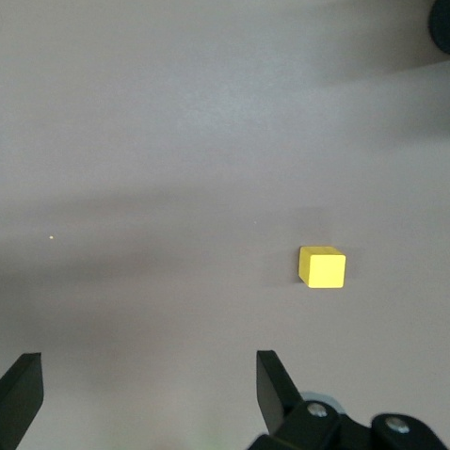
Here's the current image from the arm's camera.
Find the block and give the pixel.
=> [323, 267]
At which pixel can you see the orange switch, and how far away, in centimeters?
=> not found
